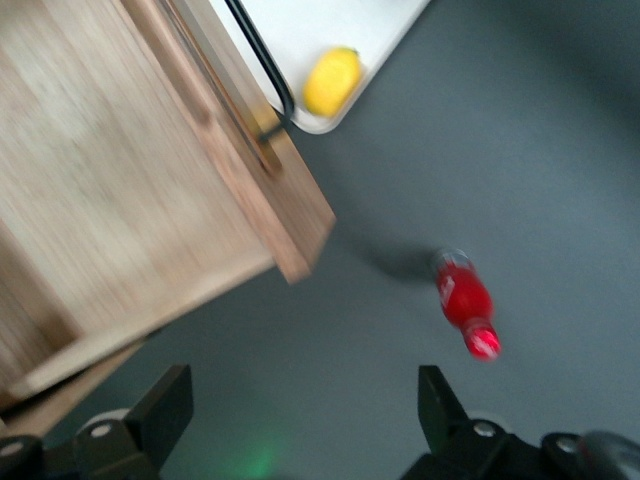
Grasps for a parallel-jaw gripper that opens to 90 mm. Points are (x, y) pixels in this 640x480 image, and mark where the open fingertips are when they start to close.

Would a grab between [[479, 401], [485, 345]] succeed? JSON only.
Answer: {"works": false, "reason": "finger_hits_object"}

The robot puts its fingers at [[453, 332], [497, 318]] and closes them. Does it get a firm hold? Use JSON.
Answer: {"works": true}

